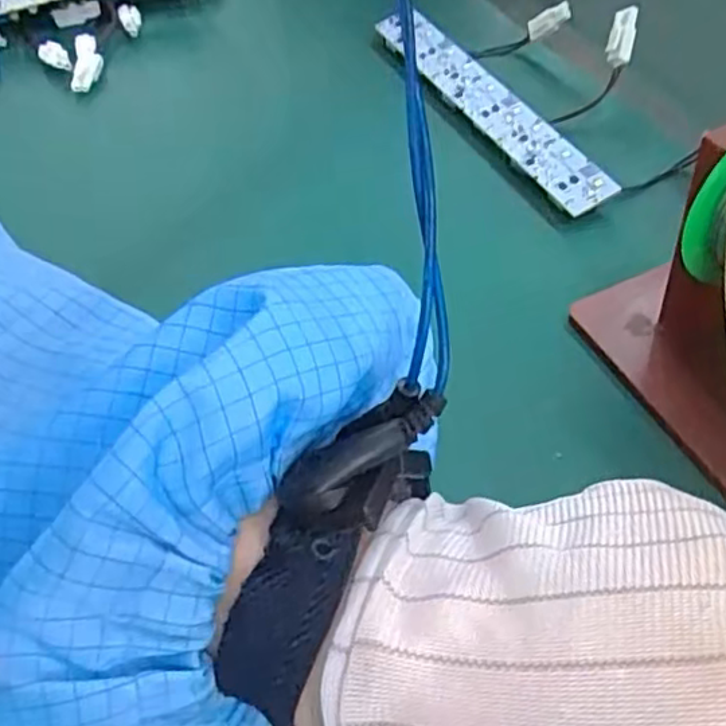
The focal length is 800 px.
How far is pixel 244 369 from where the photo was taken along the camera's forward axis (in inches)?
5.85

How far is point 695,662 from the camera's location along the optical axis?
4.80 inches

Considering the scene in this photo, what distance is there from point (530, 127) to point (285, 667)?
0.907 ft

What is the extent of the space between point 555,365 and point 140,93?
33.0 cm

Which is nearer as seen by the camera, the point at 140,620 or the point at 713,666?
the point at 713,666

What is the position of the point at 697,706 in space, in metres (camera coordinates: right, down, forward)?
(0.051, 0.052, 0.119)

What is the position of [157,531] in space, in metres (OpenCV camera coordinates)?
(-0.036, 0.029, 0.145)

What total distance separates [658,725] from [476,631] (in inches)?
1.30

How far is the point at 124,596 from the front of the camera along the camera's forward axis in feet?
0.481

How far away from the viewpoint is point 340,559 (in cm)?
15.2

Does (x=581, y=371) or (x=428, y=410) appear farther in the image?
(x=581, y=371)

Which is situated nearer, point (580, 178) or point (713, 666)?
point (713, 666)

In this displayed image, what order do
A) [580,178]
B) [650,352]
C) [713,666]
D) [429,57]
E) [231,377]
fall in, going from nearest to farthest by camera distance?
1. [713,666]
2. [231,377]
3. [650,352]
4. [580,178]
5. [429,57]

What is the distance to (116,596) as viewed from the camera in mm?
146

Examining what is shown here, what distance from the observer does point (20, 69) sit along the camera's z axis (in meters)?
0.453

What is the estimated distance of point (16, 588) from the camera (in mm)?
143

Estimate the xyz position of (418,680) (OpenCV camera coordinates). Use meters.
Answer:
(0.010, 0.054, 0.138)

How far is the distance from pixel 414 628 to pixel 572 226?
0.221m

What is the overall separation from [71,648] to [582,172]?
0.269m

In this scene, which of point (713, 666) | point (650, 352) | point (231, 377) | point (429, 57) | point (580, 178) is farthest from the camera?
point (429, 57)

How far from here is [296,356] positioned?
15.4cm

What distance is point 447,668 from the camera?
13.8 centimetres

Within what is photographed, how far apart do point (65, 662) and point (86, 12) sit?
41.9cm
